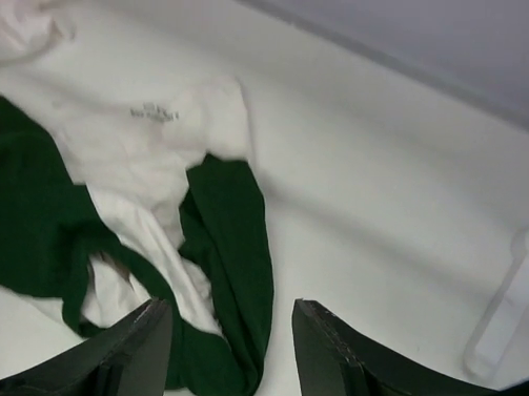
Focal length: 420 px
The fingertips would come level with the green fabric at (8, 217) after a forward move of 25.2 centimeters.
The horizontal offset in the image from the tool tip to the green fabric at (8, 217) is 25.5 centimeters left.
